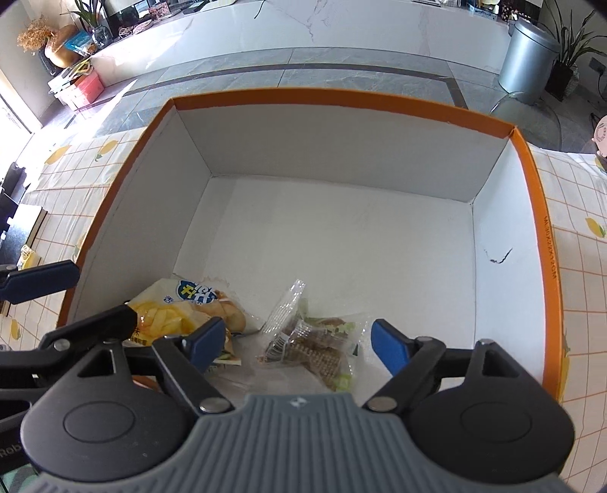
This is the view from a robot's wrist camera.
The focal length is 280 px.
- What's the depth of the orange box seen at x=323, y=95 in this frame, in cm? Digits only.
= 18.9
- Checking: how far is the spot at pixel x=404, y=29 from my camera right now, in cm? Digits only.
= 98.3
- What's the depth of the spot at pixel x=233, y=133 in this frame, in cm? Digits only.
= 24.1
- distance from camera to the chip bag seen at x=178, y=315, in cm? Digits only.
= 17.5
